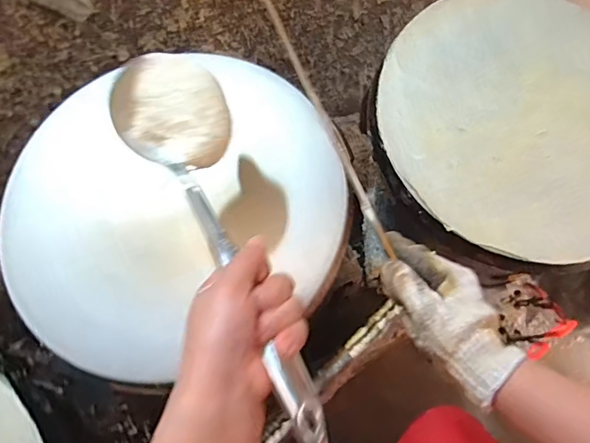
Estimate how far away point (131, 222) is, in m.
0.516
